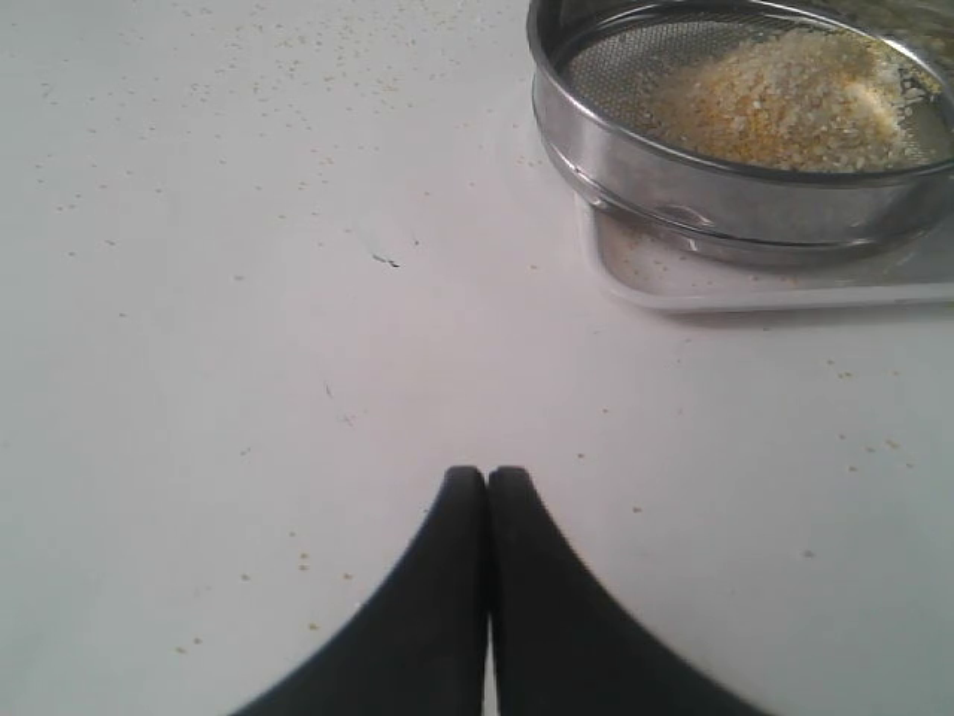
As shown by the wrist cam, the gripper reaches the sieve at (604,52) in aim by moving up.
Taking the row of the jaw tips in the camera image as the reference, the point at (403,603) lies below it.
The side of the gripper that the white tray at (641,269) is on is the right.
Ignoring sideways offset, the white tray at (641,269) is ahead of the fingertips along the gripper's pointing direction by 19.5cm.
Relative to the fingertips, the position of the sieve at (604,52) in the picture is higher.
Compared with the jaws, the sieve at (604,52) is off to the right.
